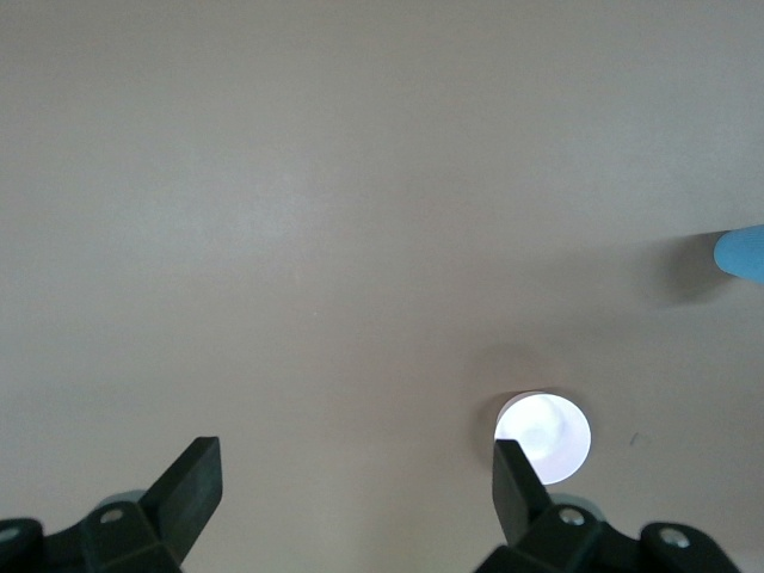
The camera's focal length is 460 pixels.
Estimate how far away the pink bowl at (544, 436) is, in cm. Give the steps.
Real size ≈ 12.3 cm
Edges: (511, 399), (582, 465)
Size in the image = √((582 − 511)² + (465 − 399)²) = 97 px
Depth = focal length × real size ÷ size in the image = 460 × 12.3 ÷ 97 = 58.3 cm
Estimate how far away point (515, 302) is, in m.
0.59
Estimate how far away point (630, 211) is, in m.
0.57
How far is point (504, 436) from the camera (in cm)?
60.3
